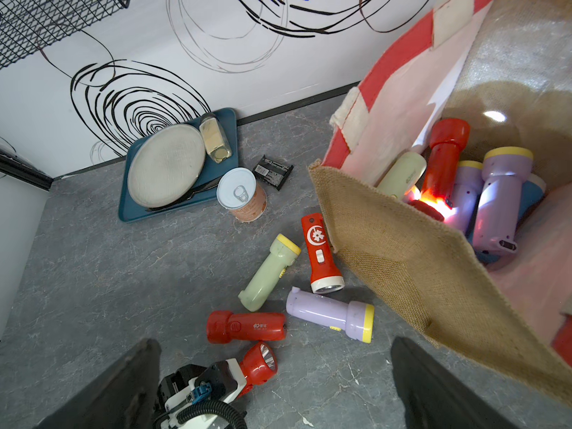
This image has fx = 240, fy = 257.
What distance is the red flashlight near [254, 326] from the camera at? 35.2 cm
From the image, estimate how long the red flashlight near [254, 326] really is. 12.2 cm
